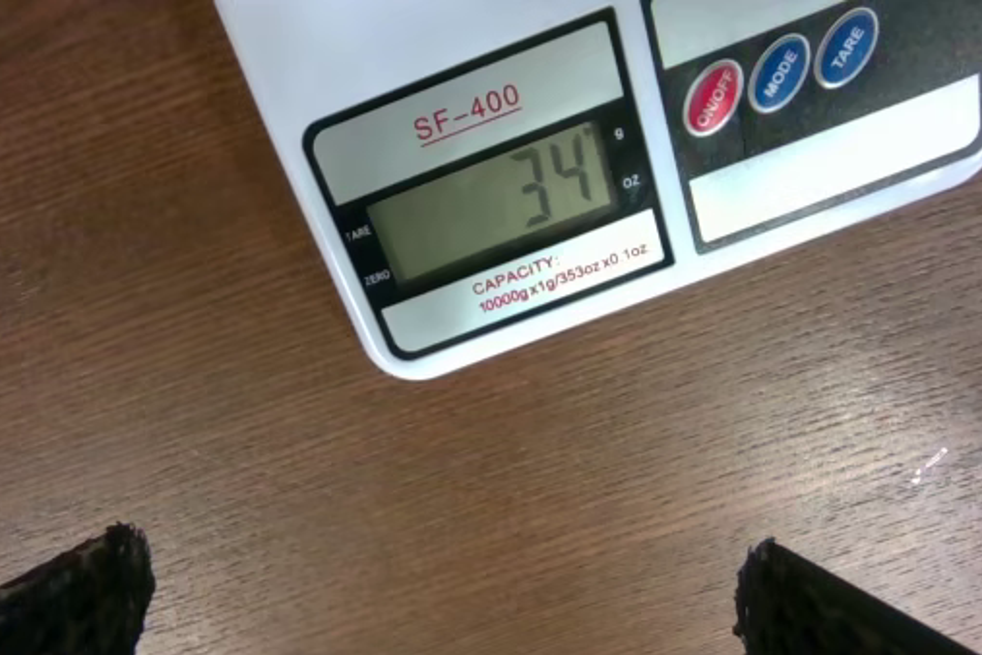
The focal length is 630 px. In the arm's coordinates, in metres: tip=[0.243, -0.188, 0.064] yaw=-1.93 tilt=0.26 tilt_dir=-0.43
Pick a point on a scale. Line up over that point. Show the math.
Scale: at (556, 155)
Going straight down, the gripper lands at: (447, 420)
Error right in the image ≈ 0.023 m
Error up in the image ≈ 0.066 m
Image right, in the arm's axes = (cos(yaw), sin(yaw)) = (cos(-1.93), sin(-1.93)) = (-0.352, -0.936)
Image up, in the arm's axes = (-sin(yaw), cos(yaw)) = (0.936, -0.352)
Move = error right × image right + error up × image up = 0.023 × (-0.352, -0.936) + 0.066 × (0.936, -0.352) = (0.054, -0.045) m
New position = tip + move = (0.243, -0.188) + (0.054, -0.045) = (0.297, -0.233) m
Length of the move = √(0.054² + (-0.045)²) = 0.070 m
Lined up before moving (within 0.02 m)? 0.070 ≥ 0.02, so no
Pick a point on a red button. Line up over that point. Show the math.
Red button: at (715, 93)
Going straight down, the gripper lands at: (447, 420)
Error right in the image ≈ 0.056 m
Error up in the image ≈ 0.080 m
Image right, in the arm's axes = (cos(yaw), sin(yaw)) = (cos(-1.93), sin(-1.93)) = (-0.352, -0.936)
Image up, in the arm's axes = (-sin(yaw), cos(yaw)) = (0.936, -0.352)
Move = error right × image right + error up × image up = 0.056 × (-0.352, -0.936) + 0.080 × (0.936, -0.352) = (0.055, -0.081) m
New position = tip + move = (0.243, -0.188) + (0.055, -0.081) = (0.298, -0.269) m
Length of the move = √(0.055² + (-0.081)²) = 0.098 m
Lined up before moving (within 0.02 m)? 0.098 ≥ 0.02, so no
